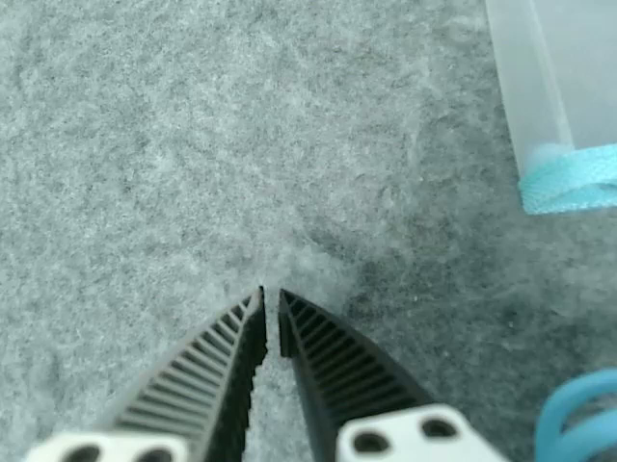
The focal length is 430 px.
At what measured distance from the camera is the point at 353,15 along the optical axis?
158 millimetres

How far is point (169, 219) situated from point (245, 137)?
41 millimetres

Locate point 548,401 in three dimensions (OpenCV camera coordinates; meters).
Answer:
(0.069, 0.049, 0.126)

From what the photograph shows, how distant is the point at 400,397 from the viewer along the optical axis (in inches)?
3.38

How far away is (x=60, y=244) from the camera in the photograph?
0.17 m

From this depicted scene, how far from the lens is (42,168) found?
175 mm

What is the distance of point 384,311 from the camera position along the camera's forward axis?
140mm

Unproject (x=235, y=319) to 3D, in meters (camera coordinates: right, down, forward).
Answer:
(-0.019, 0.022, 0.114)

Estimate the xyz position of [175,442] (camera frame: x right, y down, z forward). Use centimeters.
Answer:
(-2.1, 3.4, 7.1)

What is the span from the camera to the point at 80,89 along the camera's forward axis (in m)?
0.18

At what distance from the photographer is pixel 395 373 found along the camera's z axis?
9.2 cm

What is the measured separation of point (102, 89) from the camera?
175 millimetres

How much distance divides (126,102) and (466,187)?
132 millimetres

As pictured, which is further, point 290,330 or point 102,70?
point 102,70

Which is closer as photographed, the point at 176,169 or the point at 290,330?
the point at 290,330

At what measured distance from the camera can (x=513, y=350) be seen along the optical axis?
131 mm

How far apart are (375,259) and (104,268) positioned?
100 millimetres

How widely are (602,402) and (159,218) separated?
155mm

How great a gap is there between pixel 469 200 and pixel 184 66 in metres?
0.12

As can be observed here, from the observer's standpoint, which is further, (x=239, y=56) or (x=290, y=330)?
(x=239, y=56)
